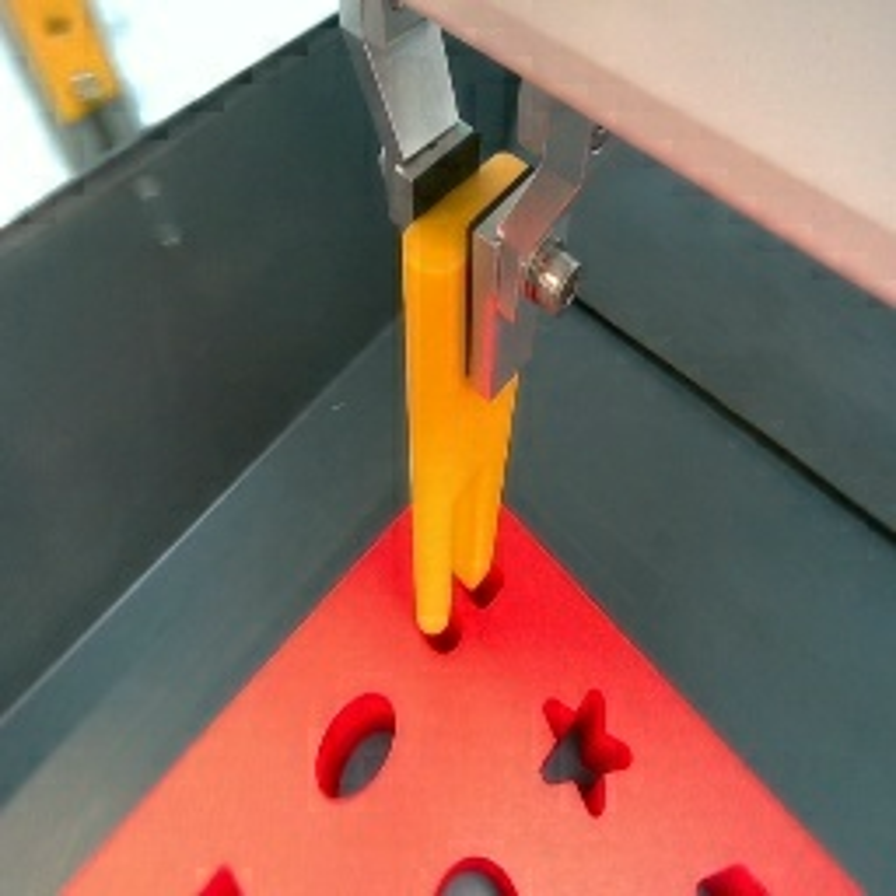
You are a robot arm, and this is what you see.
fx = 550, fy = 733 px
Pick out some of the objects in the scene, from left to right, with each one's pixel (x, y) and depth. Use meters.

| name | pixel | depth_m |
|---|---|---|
| yellow tool | [61, 40] | 0.253 |
| red shape sorting board | [540, 754] | 0.222 |

